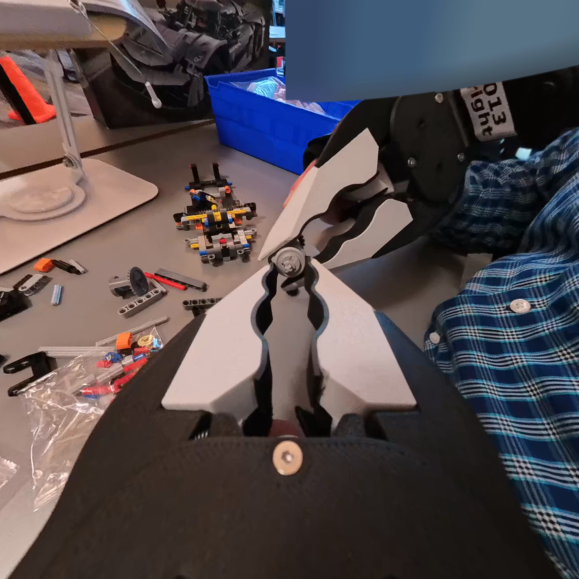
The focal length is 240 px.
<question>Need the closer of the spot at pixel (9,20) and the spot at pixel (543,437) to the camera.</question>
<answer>The nearer one is the spot at pixel (543,437).</answer>
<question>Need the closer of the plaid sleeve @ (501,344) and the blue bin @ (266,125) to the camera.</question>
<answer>The nearer one is the plaid sleeve.</answer>
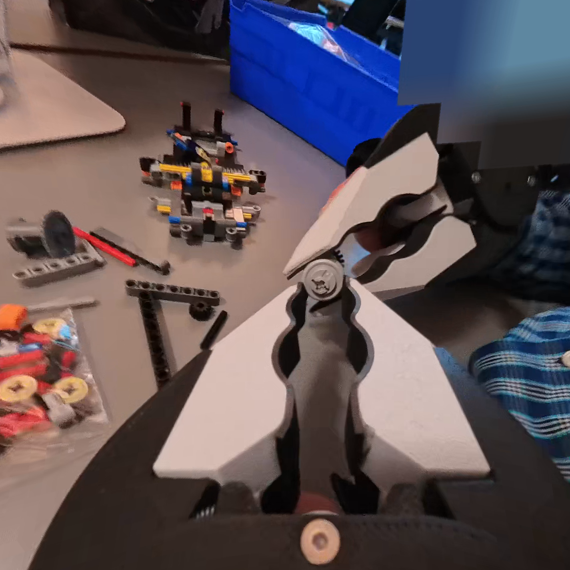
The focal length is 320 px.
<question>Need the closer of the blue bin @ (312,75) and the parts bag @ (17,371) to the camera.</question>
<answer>The nearer one is the parts bag.</answer>
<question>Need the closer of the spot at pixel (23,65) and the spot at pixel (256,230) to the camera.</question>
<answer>The nearer one is the spot at pixel (256,230).</answer>
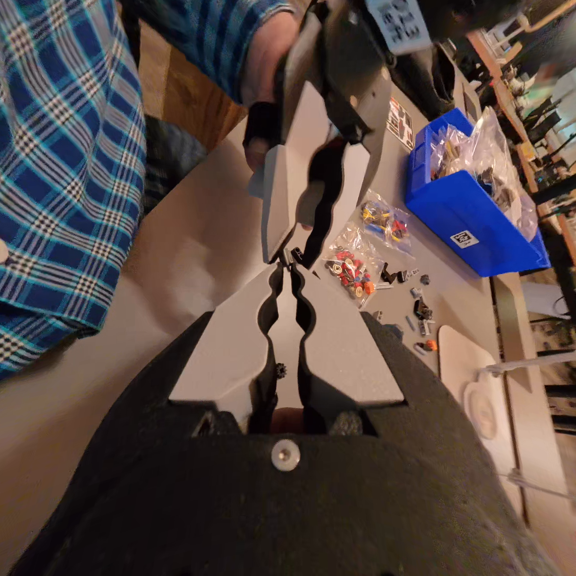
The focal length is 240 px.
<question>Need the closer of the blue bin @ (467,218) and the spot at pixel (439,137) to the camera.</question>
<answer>The nearer one is the blue bin @ (467,218).</answer>
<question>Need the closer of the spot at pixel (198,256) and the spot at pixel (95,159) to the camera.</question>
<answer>The nearer one is the spot at pixel (95,159).</answer>
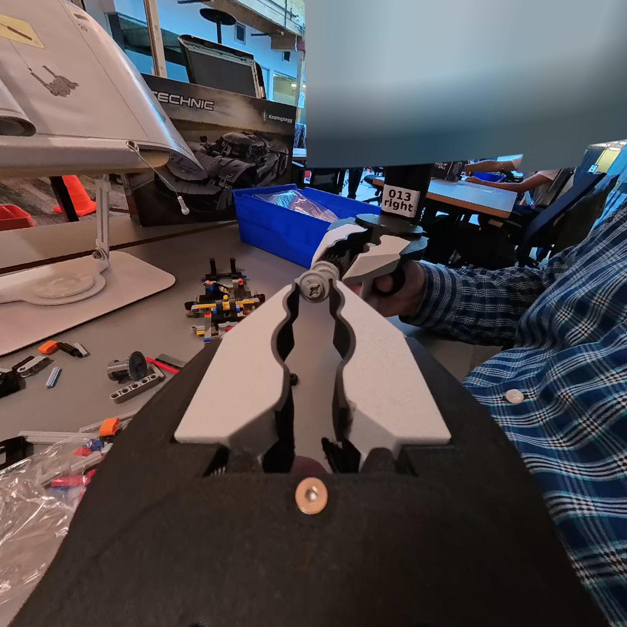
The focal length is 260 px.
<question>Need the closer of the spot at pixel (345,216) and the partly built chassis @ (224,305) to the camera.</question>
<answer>The nearer one is the partly built chassis @ (224,305).</answer>
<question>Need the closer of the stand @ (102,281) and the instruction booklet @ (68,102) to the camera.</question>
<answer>The nearer one is the instruction booklet.</answer>
